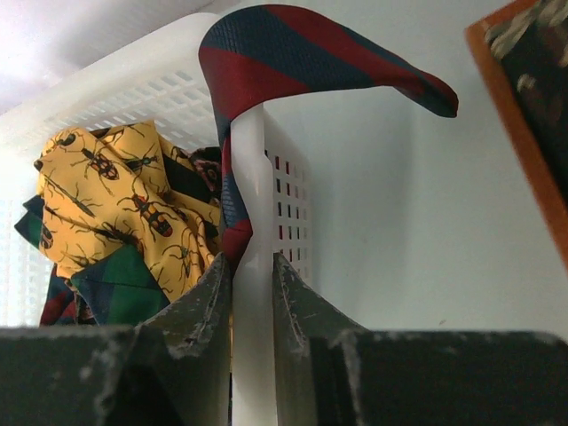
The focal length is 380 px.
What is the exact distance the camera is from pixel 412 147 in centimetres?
20.6

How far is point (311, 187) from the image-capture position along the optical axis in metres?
0.238

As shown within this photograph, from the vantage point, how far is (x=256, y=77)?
12.3 cm

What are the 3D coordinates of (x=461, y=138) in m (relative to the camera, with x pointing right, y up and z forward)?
(0.086, 0.036, 0.193)

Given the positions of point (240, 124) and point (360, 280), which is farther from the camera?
point (360, 280)

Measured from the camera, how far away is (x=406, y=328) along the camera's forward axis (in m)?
0.203

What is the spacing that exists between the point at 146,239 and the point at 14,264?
0.239 m

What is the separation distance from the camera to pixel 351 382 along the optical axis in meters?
0.033

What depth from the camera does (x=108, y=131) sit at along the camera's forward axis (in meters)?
0.209

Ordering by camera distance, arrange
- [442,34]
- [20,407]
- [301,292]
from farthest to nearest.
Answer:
[442,34], [301,292], [20,407]

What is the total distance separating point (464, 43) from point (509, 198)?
3.11 inches

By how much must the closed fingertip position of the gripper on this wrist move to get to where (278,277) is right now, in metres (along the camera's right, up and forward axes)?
(0.011, -0.001, -0.036)

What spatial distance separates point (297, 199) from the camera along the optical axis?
0.182 meters

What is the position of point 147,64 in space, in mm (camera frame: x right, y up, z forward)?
(-66, 72, 178)

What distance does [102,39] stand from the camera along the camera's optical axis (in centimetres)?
35.1

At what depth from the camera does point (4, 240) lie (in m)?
0.335

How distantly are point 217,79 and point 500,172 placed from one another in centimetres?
13.6

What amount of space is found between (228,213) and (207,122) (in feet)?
0.326

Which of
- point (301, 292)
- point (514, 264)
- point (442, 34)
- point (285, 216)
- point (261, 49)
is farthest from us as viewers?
point (442, 34)

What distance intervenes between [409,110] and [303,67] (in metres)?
0.102

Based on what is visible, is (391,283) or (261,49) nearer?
(261,49)

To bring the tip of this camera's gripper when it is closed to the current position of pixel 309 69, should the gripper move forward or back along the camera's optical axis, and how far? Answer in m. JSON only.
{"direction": "back", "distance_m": 0.023}

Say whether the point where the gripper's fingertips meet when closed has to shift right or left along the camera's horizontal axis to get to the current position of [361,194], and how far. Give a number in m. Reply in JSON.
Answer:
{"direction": "right", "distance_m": 0.056}

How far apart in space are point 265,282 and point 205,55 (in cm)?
8.3

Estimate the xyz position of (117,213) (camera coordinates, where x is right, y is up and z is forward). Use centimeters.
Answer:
(-8.9, 0.0, 19.6)

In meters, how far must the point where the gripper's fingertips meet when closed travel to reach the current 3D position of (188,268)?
0.053
